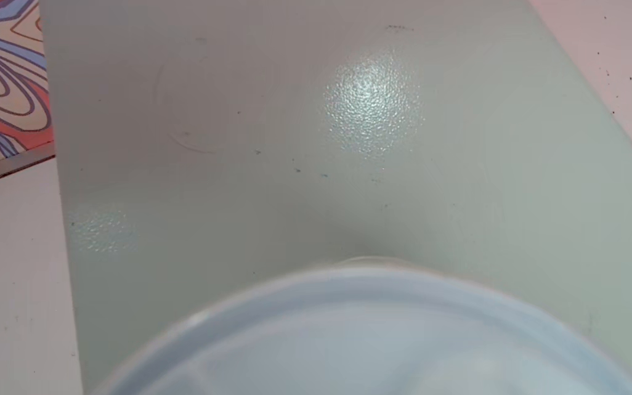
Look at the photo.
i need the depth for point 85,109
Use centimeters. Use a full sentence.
The camera is separated from point 85,109 by 18.5 cm.

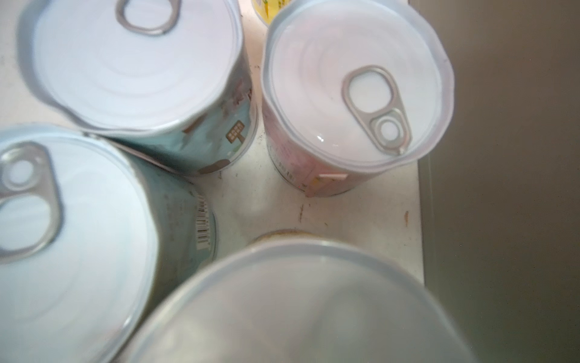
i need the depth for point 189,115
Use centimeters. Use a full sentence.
The camera is separated from point 189,115 by 7.0 cm.

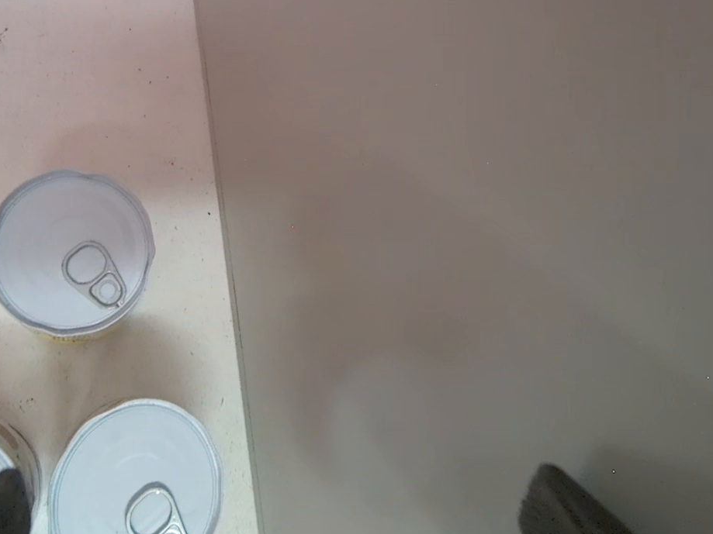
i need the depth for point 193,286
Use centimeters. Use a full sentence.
The camera is separated from point 193,286 by 31.0 cm.

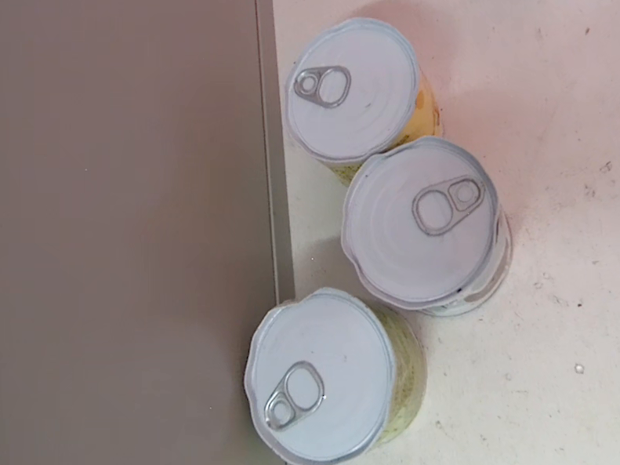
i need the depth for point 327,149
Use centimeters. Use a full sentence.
The camera is separated from point 327,149 by 26.8 cm.

